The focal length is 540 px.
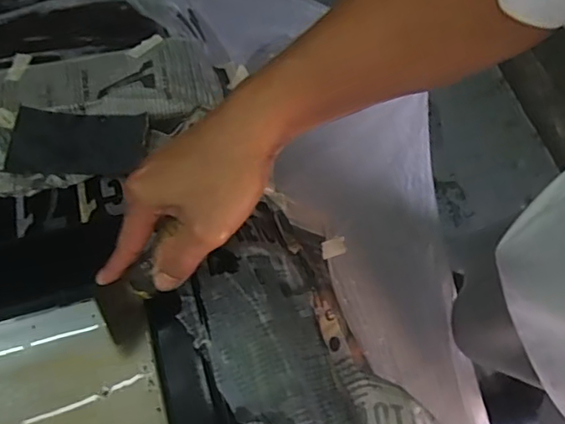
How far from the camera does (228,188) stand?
1.066 ft

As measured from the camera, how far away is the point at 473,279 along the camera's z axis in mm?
844

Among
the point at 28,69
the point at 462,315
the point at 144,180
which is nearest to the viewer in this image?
the point at 144,180

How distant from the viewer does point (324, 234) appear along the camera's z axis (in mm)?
606

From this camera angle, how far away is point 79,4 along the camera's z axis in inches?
26.90

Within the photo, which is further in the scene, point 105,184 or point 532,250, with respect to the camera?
point 532,250

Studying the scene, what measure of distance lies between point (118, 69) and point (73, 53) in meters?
0.074

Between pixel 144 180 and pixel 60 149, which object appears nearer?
pixel 144 180

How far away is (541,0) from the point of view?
0.320 metres

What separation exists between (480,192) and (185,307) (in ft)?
6.312

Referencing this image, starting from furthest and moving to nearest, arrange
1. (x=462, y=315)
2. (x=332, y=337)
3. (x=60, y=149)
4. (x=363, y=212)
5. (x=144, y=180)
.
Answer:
(x=462, y=315), (x=363, y=212), (x=60, y=149), (x=332, y=337), (x=144, y=180)

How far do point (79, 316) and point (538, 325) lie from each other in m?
0.383

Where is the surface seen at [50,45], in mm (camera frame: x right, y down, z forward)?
(-266, -190, 611)

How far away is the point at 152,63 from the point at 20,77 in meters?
0.148

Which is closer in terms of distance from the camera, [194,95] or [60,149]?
[60,149]

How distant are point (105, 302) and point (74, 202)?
0.363 ft

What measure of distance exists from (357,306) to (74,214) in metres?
0.334

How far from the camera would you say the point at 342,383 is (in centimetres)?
40.8

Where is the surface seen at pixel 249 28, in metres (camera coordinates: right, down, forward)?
(-0.045, -0.246, 0.736)

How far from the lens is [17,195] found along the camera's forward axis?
44.9 centimetres

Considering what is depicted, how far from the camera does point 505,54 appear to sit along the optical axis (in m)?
0.352

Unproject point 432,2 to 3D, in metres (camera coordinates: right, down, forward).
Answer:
(0.088, -0.123, 0.328)

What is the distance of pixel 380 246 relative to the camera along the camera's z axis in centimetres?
73.3
